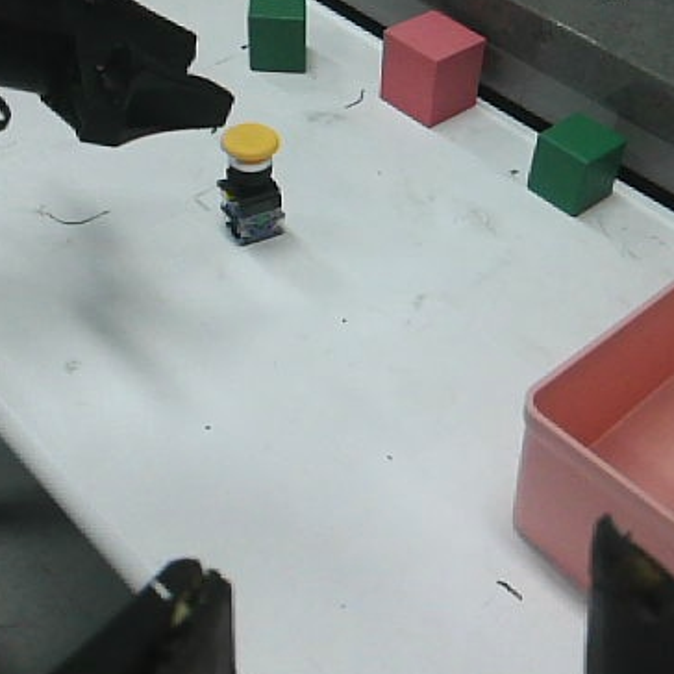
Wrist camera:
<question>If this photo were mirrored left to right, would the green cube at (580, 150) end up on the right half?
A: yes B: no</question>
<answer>B</answer>
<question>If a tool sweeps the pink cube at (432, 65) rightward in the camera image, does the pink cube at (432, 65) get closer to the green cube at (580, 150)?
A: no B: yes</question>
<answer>B</answer>
